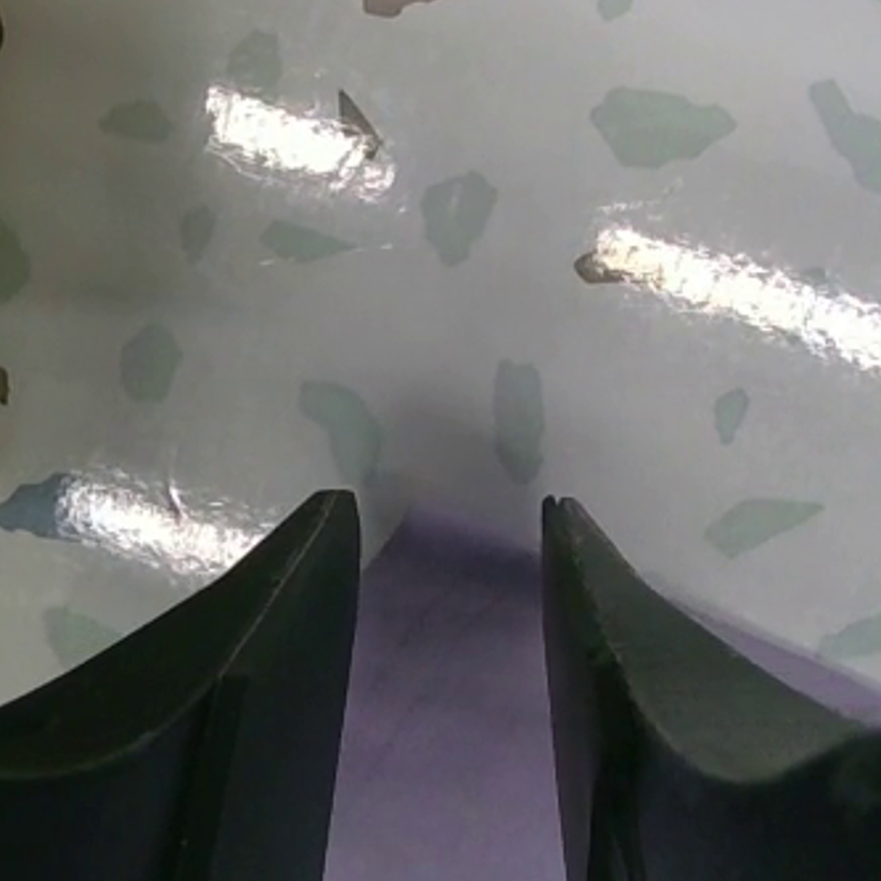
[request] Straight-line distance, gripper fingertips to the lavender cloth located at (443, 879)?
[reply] about 6.9 centimeters
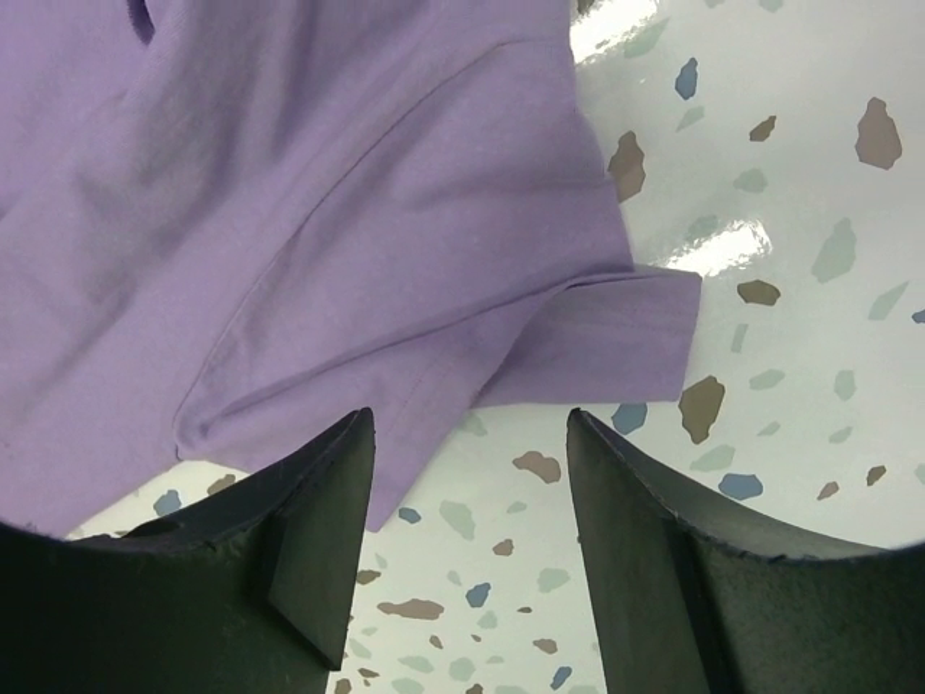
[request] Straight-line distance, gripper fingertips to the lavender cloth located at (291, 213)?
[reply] about 11.0 centimeters
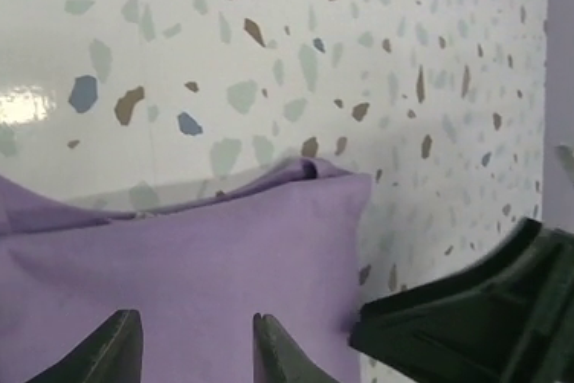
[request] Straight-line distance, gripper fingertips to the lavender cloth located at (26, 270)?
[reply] about 8.9 centimeters
